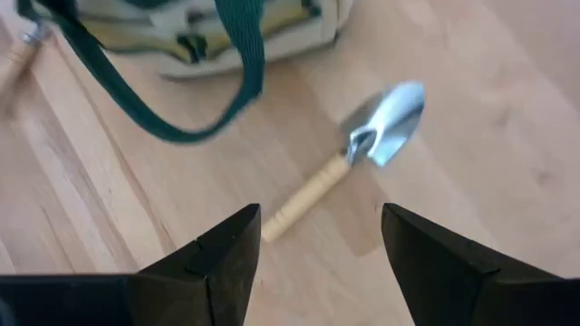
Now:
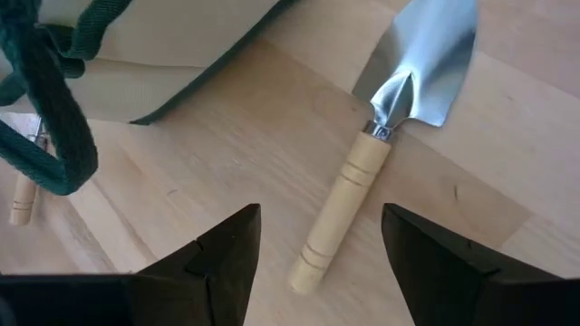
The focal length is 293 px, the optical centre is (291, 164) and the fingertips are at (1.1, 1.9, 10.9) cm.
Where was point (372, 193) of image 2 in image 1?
[329, 192]
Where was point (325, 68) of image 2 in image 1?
[327, 102]
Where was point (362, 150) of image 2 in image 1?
[334, 164]
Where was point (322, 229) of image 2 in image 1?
[292, 205]
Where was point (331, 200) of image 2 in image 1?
[305, 190]
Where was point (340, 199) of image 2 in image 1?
[311, 191]
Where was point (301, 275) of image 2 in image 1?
[270, 230]
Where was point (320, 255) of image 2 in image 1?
[287, 220]
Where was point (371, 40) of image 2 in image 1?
[360, 95]
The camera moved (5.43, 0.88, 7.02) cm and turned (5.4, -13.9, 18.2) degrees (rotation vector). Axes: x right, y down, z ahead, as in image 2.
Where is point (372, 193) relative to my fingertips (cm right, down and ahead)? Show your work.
Match in image 1: (329, 192)
Lens distortion: small
Corrected for the turn = (329, 192) rotated by (-5.4, 13.9, -18.2) degrees = (417, 196)
Shift in x = 417 - 372 = 45 px
Pixels from centre = 417 - 291 = 126 px
Depth = (focal length * move right - pixels from centre * move ahead) / shift = (293 * 5.43 - 126 * 7.02) / 45 = (1590.99 - 884.52) / 45 = 706.47 / 45 = 15.7 cm
Right of the camera = (x - centre x) * depth / focal length = (372 - 291) * 15.7 / 293 = 4.3 cm
Down from the camera = (y - centre y) * depth / focal length = (193 - 164) * 15.7 / 293 = 1.6 cm
Offset = (right, down, depth) - fingertips = (4.3, 1.6, 15.7) - (1.1, 1.9, 10.9) = (3.2, -0.3, 4.8) cm
Between the fingers? no
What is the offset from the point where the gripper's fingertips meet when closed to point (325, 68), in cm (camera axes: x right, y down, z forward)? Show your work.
Match in image 1: (327, 102)
Lens distortion: small
Corrected for the turn = (327, 102) rotated by (-5.4, 13.9, -18.2) degrees = (382, 108)
Shift in x = 382 - 325 = 57 px
Pixels from centre = 382 - 291 = 91 px
Depth = (focal length * move right - pixels from centre * move ahead) / shift = (293 * 5.43 - 91 * 7.02) / 57 = (1590.99 - 638.82) / 57 = 952.17 / 57 = 16.7 cm
Right of the camera = (x - centre x) * depth / focal length = (325 - 291) * 16.7 / 293 = 1.9 cm
Down from the camera = (y - centre y) * depth / focal length = (68 - 164) * 16.7 / 293 = -5.5 cm
Offset = (right, down, depth) - fingertips = (1.9, -5.5, 16.7) - (1.1, 1.9, 10.9) = (0.8, -7.4, 5.8) cm
Between the fingers? no
